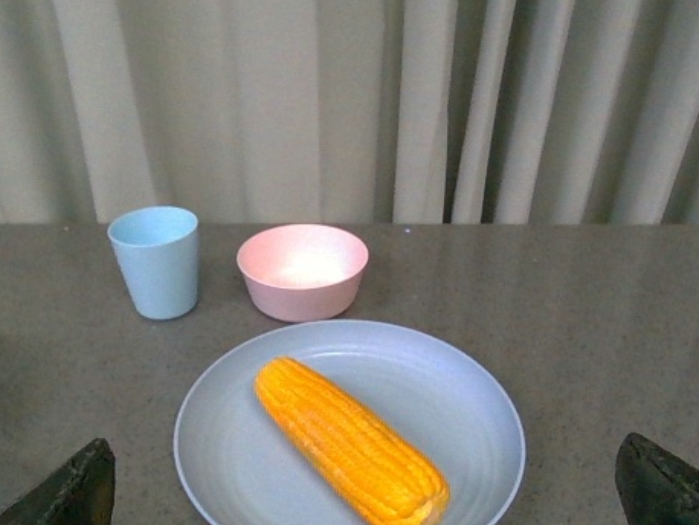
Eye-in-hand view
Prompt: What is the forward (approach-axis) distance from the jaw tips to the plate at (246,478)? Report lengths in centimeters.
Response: 20.6 cm

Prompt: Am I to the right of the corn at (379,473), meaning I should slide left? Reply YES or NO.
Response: NO

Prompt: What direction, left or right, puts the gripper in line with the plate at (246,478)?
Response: left

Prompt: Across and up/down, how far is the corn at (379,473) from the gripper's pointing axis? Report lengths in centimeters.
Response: 2.8 cm right, then 17.4 cm down

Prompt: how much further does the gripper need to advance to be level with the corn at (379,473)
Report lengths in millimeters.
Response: 172 mm

